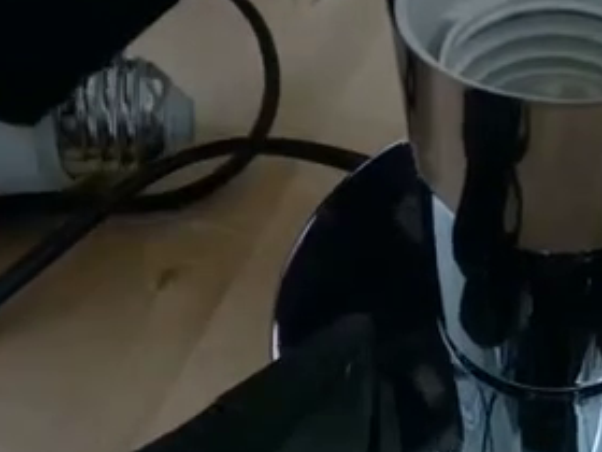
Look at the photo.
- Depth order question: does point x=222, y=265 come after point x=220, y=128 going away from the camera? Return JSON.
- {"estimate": false}
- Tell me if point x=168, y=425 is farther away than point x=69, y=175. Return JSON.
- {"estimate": false}
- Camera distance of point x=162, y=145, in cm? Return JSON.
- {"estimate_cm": 18.8}
